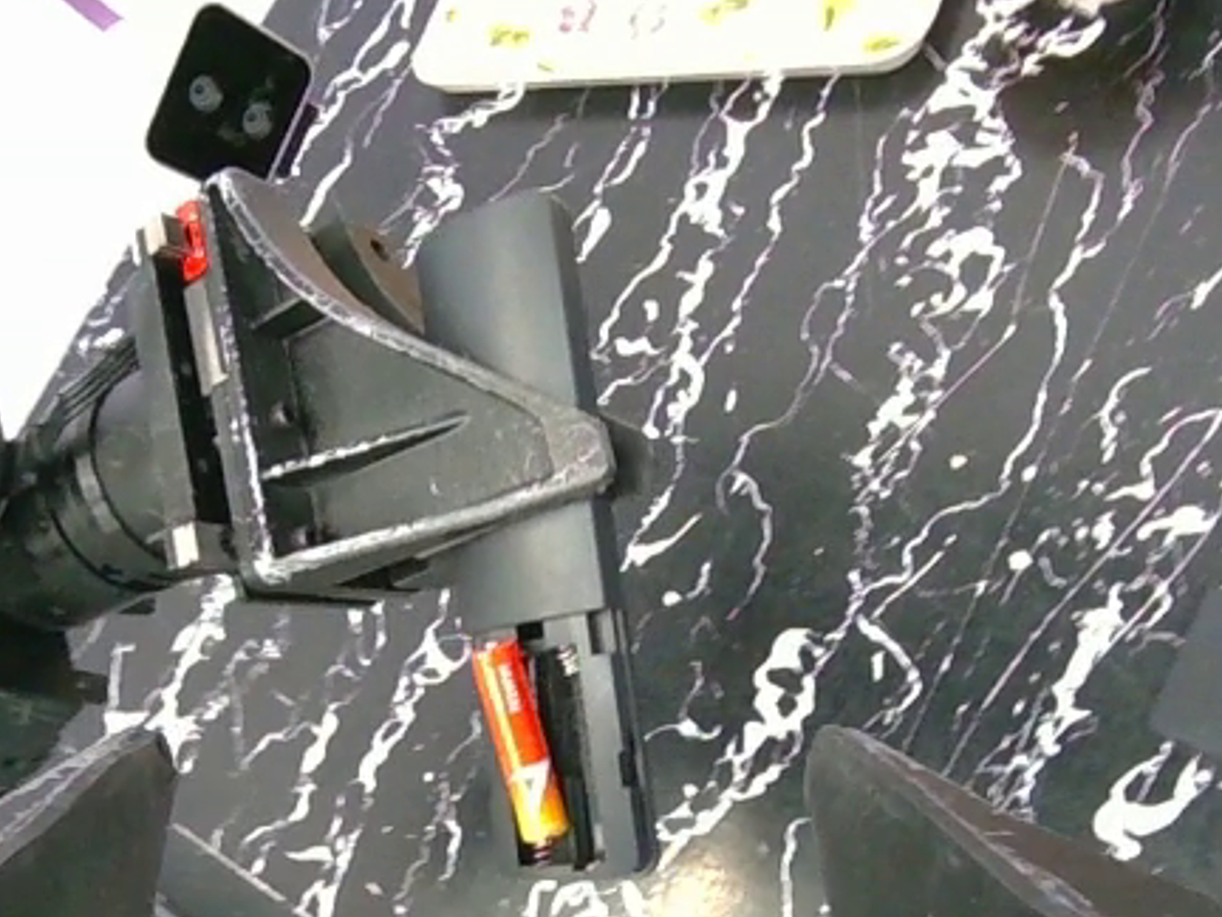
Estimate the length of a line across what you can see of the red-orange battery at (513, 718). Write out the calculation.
Actual size ≈ 4.6 cm
Endpoints: (493, 643), (550, 850)
Apparent size = √((550 − 493)² + (850 − 643)²) = 215 px
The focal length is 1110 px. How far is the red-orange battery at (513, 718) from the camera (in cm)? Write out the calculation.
Depth = focal length × actual size / apparent size = 1110 × 4.6 / 215 = 23.7 cm
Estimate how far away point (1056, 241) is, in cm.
45.1
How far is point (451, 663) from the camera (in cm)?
51.1
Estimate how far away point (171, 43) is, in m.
0.29
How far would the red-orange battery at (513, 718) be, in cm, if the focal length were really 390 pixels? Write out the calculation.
Depth = focal length × actual size / apparent size = 390 × 4.6 / 215 = 8.3 cm
